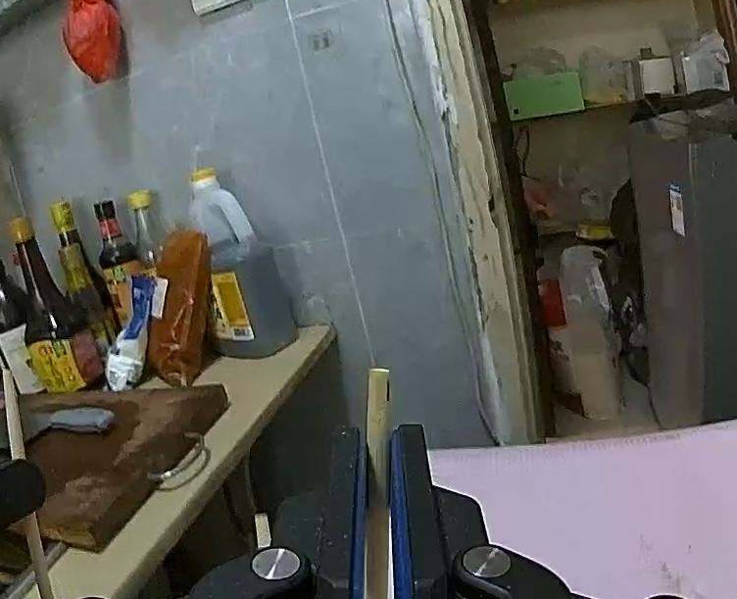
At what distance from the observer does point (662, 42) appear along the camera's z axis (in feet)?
5.67

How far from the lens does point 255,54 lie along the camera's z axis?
0.74 metres

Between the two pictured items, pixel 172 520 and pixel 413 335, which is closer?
pixel 172 520

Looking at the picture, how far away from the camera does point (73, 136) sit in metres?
0.86

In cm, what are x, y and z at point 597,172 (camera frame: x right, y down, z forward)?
(75.1, -41.5, 185.3)

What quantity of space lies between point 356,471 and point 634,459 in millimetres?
375

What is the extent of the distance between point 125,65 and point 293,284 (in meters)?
0.41

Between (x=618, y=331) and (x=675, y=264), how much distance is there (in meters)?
0.54

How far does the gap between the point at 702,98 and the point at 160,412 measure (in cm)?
168.8

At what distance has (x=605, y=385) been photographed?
1691 millimetres

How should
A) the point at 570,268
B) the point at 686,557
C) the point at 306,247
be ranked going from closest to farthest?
the point at 686,557 → the point at 306,247 → the point at 570,268

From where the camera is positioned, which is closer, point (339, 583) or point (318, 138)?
point (339, 583)

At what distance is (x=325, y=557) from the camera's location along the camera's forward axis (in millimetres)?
83

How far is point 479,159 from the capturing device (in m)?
0.73

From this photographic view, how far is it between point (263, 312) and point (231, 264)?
0.251 ft

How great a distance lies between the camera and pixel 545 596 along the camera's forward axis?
0.07m

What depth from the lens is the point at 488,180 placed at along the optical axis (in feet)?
2.42

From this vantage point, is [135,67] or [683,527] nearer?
[683,527]

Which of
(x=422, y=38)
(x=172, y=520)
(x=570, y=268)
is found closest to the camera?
(x=172, y=520)

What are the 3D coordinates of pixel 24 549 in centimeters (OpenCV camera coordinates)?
(-30.9, 22.6, 44.6)

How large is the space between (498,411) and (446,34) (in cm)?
51.5

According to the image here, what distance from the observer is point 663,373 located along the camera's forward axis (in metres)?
1.41

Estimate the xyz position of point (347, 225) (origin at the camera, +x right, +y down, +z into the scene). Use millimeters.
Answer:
(-28, -97, 793)
